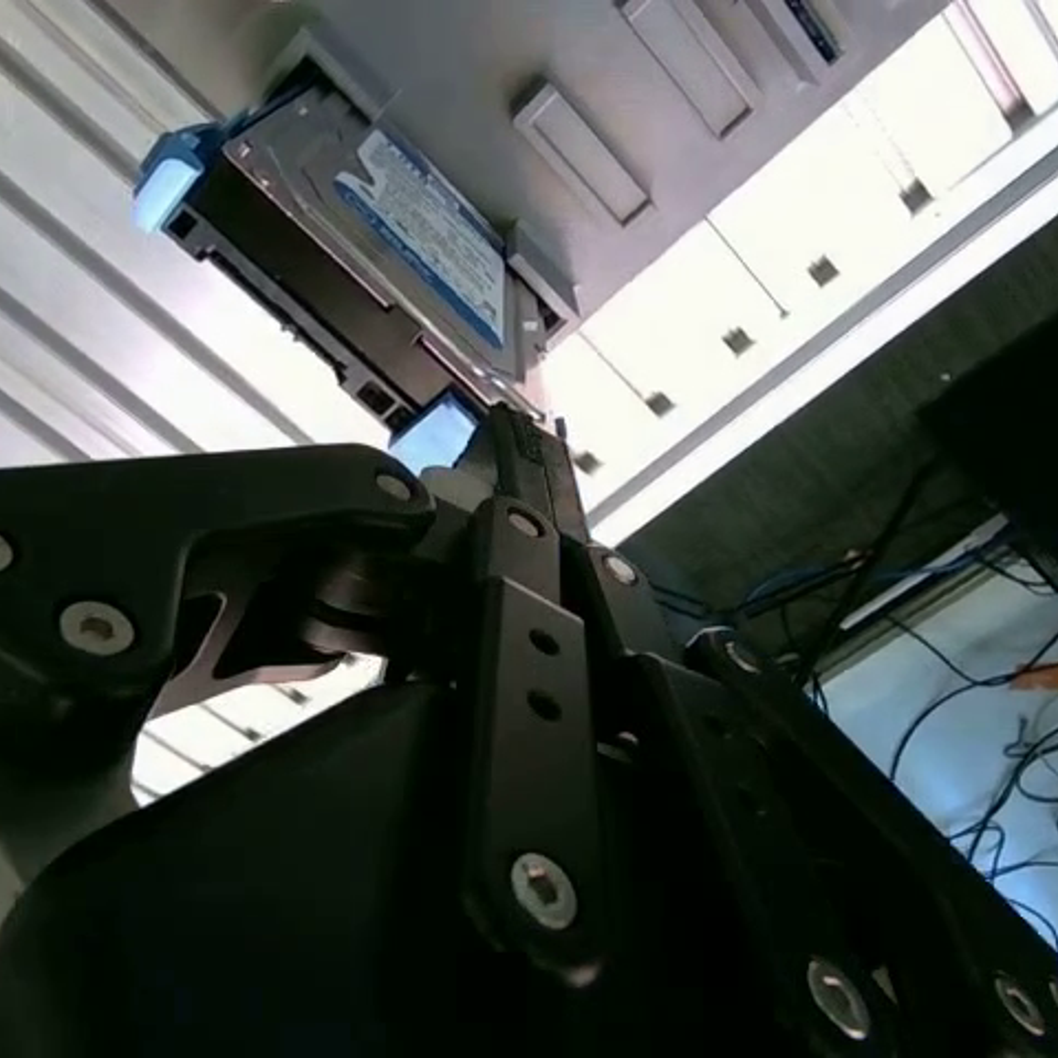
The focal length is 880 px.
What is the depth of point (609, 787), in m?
0.086
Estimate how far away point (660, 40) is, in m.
0.279
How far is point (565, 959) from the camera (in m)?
0.064
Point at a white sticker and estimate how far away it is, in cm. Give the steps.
Pixel: (404, 199)
Edge pixels: (359, 156), (504, 301)
Size in pixels = sqrt((504 - 359)^2 + (301 - 156)^2) = 205 px
True size ≈ 5.7 cm
Depth = focal length * true size / size in pixels = 880 * 5.7 / 205 = 24.5 cm
